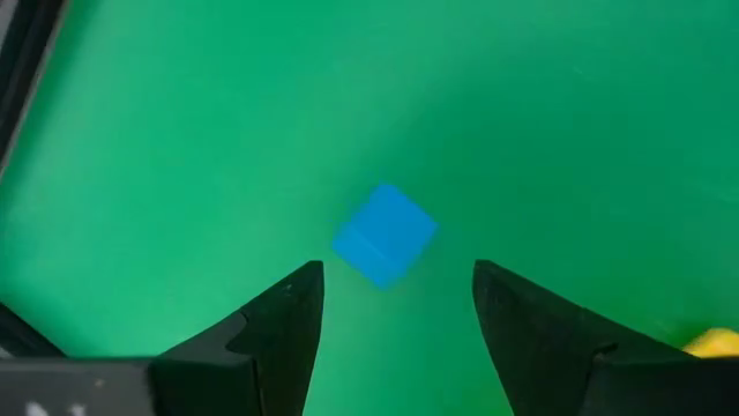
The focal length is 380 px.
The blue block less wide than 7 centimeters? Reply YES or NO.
YES

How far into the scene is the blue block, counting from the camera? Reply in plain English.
Somewhere near 15.1 centimeters.

